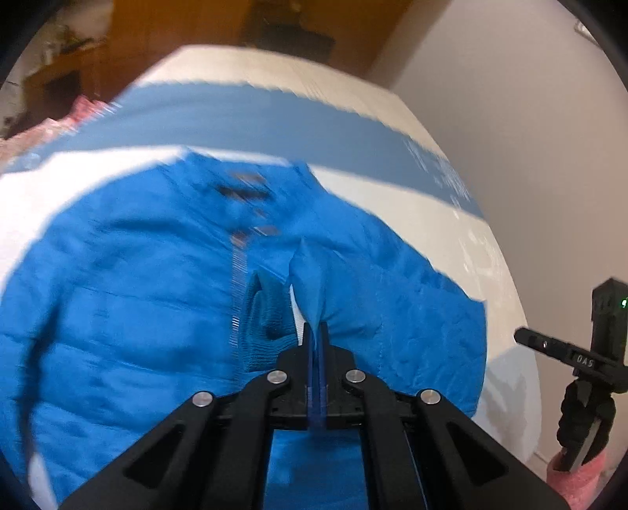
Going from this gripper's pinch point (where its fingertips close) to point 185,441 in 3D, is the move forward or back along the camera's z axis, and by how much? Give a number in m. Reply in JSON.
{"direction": "back", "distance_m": 0.084}

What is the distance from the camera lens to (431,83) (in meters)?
1.172

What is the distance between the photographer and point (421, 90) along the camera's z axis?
1.275 meters

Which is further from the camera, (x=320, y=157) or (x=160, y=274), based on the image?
(x=320, y=157)

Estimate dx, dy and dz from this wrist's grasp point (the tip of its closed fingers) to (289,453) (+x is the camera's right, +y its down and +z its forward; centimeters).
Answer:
(-2.0, 12.2, 2.8)

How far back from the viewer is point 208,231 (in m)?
0.236

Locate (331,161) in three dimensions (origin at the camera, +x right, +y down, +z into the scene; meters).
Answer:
(0.031, -0.184, 0.388)

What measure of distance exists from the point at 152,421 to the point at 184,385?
46 mm

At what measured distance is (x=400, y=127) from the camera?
0.633m

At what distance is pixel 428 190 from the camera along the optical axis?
0.482 meters

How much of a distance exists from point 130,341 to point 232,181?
215 mm

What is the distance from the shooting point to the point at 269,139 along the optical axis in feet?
1.177

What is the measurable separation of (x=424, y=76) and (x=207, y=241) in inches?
75.87

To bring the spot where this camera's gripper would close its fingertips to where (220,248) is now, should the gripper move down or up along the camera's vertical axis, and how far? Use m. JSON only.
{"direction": "up", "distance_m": 0.054}

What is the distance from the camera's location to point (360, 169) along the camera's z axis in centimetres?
40.9

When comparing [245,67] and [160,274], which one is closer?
[160,274]

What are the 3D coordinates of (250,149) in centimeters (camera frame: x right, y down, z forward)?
(-9.7, -18.2, 33.2)

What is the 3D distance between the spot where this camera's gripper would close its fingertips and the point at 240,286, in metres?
0.117

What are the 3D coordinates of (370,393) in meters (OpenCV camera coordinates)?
(0.019, 0.042, 0.072)

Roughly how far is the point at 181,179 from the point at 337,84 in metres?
0.706

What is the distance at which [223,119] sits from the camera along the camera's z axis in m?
0.349

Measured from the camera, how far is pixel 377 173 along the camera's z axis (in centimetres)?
42.5

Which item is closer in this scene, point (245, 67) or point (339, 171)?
point (339, 171)

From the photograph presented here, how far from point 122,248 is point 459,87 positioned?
1741 millimetres

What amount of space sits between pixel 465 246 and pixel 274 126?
1.471ft

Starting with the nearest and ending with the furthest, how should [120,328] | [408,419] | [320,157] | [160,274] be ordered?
[408,419] < [120,328] < [160,274] < [320,157]

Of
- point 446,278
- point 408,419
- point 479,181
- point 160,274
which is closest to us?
point 408,419
